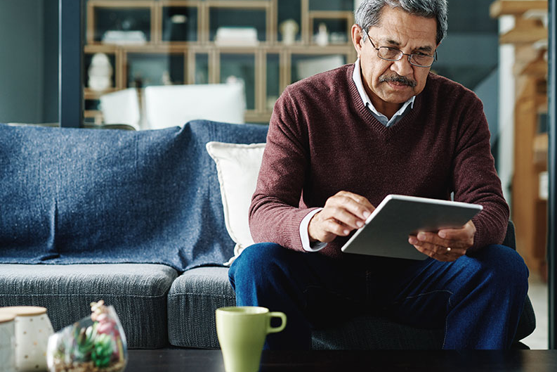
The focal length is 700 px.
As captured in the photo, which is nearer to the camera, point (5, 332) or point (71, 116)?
point (5, 332)

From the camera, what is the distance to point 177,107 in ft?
8.64

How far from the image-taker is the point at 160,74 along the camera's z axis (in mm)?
4987

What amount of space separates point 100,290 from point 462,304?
846mm

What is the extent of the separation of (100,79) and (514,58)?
280cm

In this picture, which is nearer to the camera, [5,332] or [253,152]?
[5,332]

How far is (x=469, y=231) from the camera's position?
1.34 metres

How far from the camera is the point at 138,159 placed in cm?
211

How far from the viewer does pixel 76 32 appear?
7.78 feet

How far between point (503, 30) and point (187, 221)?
314 cm

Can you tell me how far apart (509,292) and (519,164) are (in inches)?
117

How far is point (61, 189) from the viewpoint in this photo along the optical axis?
2.07 meters

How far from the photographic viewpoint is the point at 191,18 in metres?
4.95

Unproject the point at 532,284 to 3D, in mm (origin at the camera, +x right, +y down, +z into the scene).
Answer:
(756, 293, 2079)

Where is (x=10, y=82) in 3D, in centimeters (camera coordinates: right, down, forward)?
(-191, -73, 495)

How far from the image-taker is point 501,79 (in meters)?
4.39

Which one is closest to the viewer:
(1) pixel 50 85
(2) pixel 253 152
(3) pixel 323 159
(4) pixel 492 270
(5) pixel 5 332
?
(5) pixel 5 332

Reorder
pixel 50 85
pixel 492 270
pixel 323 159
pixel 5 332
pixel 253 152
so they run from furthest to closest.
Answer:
pixel 50 85
pixel 253 152
pixel 323 159
pixel 492 270
pixel 5 332

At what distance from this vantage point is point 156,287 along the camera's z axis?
5.53ft

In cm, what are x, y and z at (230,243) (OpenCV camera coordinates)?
(-14, 17, 206)

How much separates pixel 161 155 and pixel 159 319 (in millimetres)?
605

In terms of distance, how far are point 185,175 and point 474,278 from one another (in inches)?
40.3

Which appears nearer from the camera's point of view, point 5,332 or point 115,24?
point 5,332
